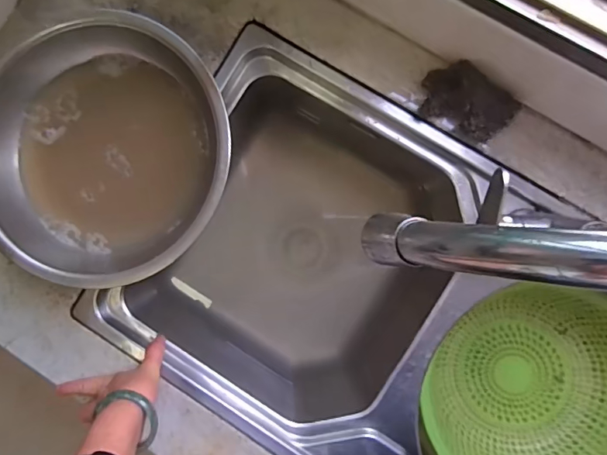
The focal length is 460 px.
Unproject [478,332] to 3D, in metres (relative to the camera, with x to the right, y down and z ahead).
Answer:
(0.265, 0.161, 0.771)

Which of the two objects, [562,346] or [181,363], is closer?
[181,363]

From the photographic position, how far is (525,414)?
774mm

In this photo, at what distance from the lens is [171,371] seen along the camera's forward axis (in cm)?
56.3

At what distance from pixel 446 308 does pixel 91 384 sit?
442mm

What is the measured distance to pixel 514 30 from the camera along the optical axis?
442mm

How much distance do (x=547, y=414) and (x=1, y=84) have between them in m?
0.886

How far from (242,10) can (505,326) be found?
61.0 centimetres

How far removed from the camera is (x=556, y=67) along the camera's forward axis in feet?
1.507

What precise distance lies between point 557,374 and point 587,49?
0.528 meters

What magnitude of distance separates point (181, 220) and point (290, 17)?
28.1cm

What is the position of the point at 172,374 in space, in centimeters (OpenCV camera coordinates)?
(-16.3, 17.9, 56.1)

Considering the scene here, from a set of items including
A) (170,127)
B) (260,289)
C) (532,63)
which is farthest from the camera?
(260,289)

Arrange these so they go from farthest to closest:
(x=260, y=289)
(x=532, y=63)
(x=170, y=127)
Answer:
(x=260, y=289) → (x=170, y=127) → (x=532, y=63)

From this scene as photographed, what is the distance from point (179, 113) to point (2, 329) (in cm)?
35.1

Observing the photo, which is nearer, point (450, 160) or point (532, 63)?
point (532, 63)

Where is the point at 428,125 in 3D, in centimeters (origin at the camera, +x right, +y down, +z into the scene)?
(14.5, -12.3, 56.7)

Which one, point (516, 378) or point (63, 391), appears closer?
point (63, 391)

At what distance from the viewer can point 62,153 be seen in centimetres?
52.0

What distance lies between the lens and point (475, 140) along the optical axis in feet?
1.812

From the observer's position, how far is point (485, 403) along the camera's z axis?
2.540 feet

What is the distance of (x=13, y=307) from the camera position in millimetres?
548

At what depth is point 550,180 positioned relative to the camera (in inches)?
22.21
